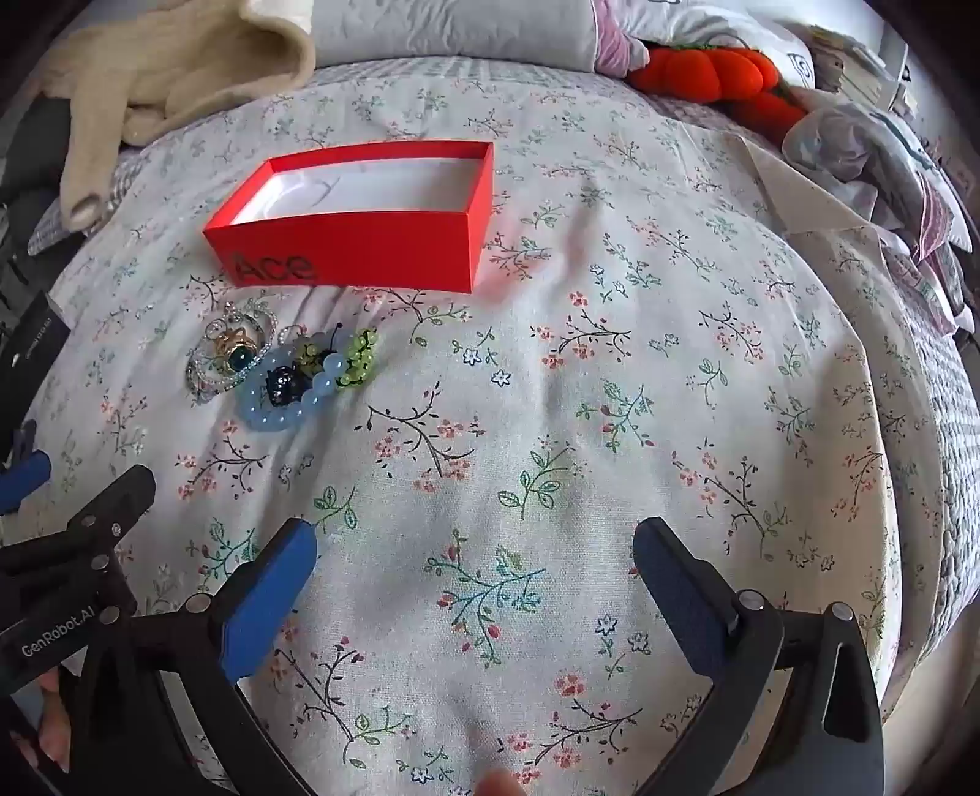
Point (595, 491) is 0 centimetres above the bed.
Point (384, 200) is 3 centimetres above the bed.
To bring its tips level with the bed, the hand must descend 2 centimetres.
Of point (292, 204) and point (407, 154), point (292, 204) is lower.
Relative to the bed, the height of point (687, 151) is 2 centimetres.
